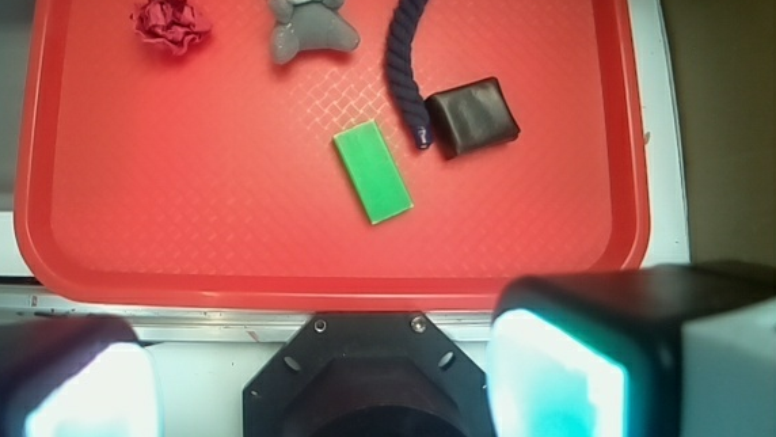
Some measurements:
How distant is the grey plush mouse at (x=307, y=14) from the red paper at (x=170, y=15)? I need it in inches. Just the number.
3.3

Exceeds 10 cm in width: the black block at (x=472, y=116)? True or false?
False

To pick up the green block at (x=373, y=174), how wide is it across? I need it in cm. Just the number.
3.0

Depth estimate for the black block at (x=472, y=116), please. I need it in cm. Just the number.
28.4

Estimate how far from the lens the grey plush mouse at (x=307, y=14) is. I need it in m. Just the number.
0.278

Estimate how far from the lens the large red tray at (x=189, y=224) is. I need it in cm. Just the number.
29.4

